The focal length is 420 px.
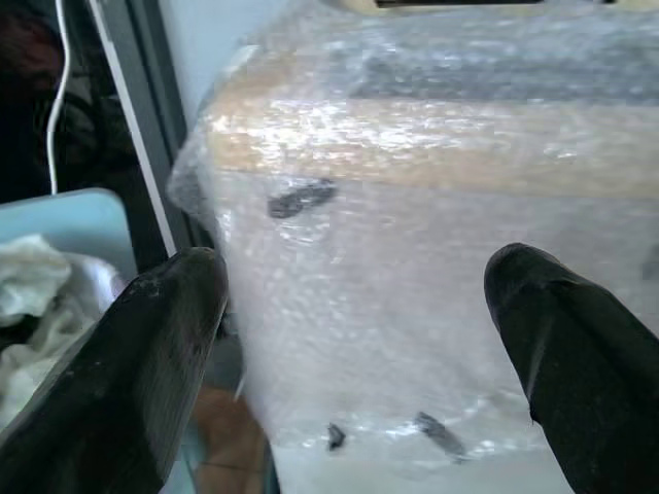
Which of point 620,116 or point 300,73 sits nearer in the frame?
point 620,116

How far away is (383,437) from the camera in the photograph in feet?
1.284

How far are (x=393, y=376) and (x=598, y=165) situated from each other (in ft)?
0.730

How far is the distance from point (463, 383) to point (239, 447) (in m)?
0.735

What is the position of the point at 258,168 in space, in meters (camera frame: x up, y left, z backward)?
(0.059, 0.058, -0.321)

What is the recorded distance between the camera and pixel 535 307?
0.264 ft

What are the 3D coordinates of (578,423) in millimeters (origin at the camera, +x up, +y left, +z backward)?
(-30, -41, -69)

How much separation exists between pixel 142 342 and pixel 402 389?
1.088 feet

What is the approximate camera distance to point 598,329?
66mm

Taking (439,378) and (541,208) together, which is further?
(439,378)

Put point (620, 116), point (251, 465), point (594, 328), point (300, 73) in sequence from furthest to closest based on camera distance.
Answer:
1. point (251, 465)
2. point (300, 73)
3. point (620, 116)
4. point (594, 328)

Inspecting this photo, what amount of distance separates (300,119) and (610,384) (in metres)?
0.270

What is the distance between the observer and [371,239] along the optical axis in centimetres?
31.5

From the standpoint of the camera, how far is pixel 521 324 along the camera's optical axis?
86 mm

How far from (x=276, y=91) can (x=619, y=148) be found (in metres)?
0.228

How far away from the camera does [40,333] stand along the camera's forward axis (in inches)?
16.94

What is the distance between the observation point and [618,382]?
0.060 meters

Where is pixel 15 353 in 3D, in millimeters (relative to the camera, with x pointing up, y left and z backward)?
(-104, 305, -395)

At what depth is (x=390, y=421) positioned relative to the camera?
38.2cm

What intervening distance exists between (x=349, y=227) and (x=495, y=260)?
21.7cm

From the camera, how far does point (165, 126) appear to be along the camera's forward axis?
2.745 ft

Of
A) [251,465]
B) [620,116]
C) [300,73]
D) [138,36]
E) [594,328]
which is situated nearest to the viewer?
[594,328]

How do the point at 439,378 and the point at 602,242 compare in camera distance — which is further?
the point at 439,378
